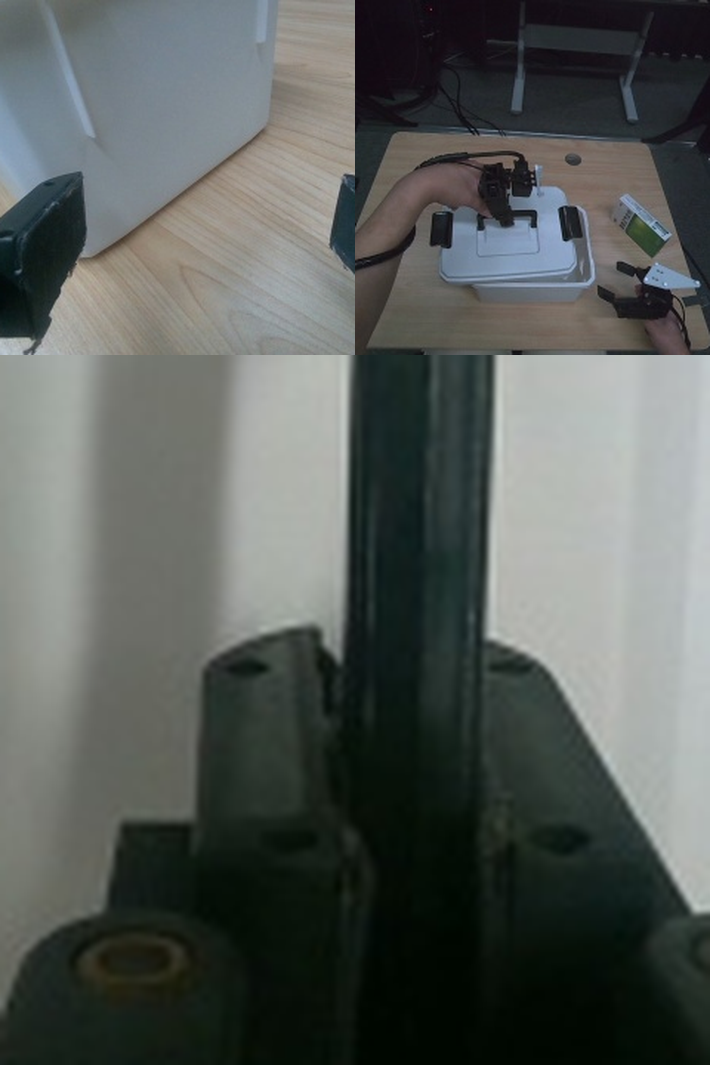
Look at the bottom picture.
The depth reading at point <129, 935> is 0.077 m.
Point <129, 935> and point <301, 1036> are 0.012 m apart.
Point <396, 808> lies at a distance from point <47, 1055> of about 0.027 m.
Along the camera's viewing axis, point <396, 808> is 0.083 m out.
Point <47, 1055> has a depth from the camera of 0.067 m.
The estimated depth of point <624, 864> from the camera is 0.081 m.
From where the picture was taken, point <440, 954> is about 0.083 m away.
